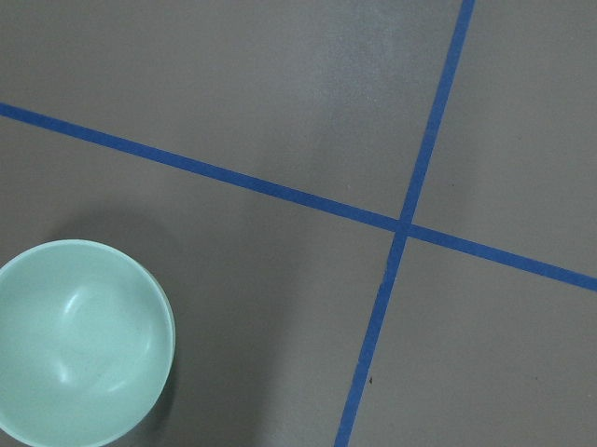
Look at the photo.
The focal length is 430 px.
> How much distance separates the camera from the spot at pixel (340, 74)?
34.2 cm.
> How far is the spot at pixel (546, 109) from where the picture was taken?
33.8 cm.
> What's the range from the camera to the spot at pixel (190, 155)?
33.9 cm.
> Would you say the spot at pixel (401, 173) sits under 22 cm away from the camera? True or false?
False.
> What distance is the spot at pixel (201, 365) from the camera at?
32.8 cm.
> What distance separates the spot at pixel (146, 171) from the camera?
33.8 cm.
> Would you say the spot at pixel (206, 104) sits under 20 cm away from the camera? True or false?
False.
